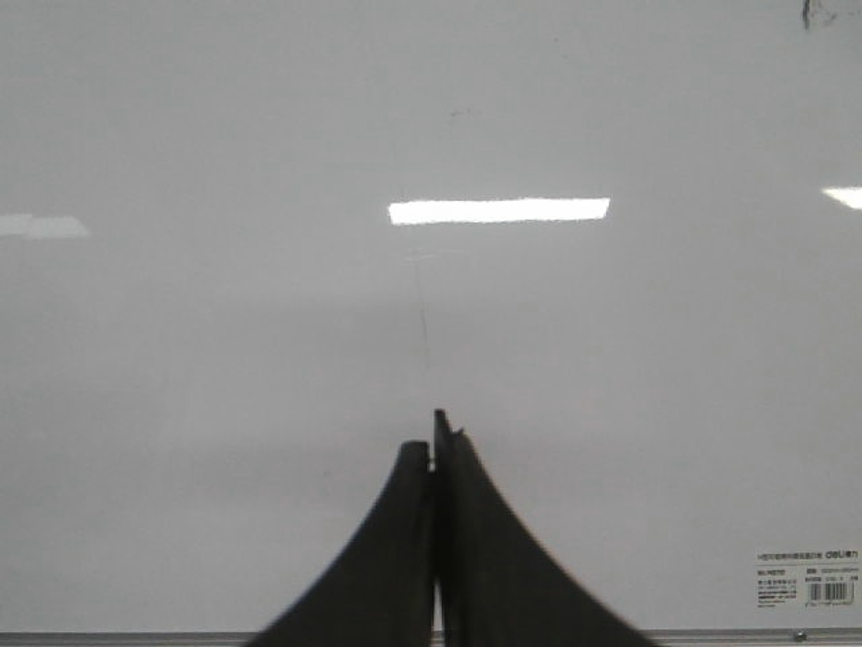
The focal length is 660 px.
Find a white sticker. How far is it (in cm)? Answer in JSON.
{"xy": [815, 578], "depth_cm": 31.0}
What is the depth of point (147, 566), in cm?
32.6
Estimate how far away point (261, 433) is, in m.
0.321
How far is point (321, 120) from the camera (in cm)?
31.3
